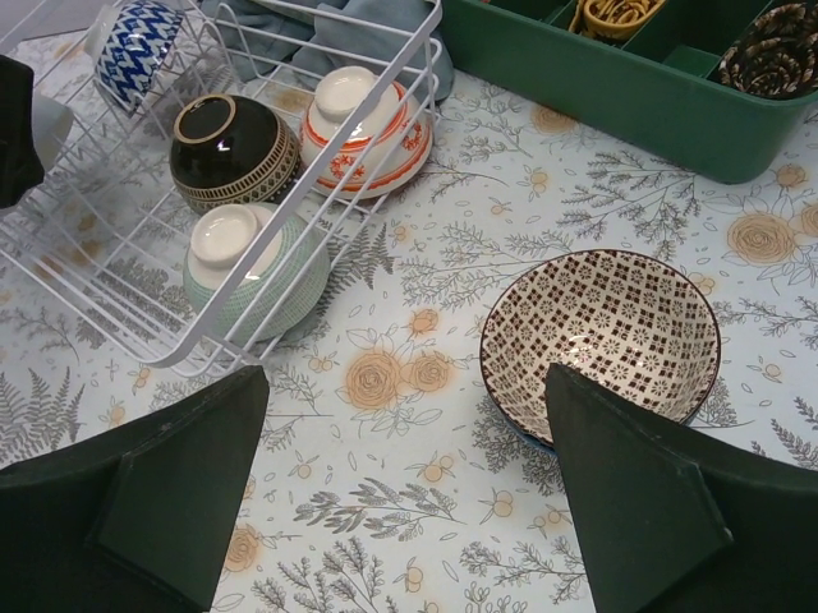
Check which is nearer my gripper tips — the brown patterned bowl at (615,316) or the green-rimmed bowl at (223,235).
the brown patterned bowl

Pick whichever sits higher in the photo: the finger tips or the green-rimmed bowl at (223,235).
the green-rimmed bowl at (223,235)

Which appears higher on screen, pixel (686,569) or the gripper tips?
the gripper tips

